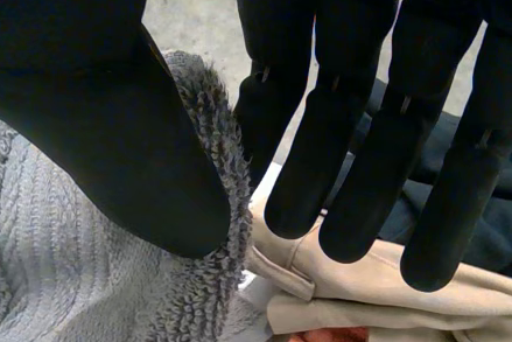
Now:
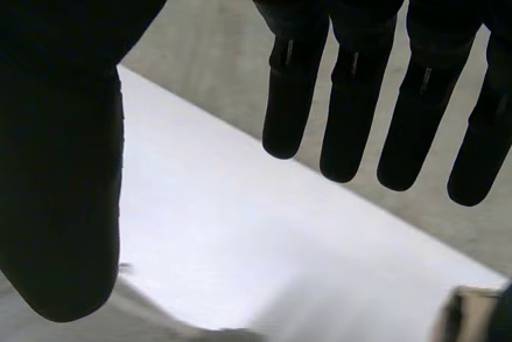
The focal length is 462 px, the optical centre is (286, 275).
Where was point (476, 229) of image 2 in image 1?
hidden
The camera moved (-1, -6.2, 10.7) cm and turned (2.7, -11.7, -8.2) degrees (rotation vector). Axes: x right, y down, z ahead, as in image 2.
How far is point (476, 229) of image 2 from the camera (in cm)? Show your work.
Same point in image 1: hidden, so can't triangulate
Depth by eye ≈ 50.0 cm
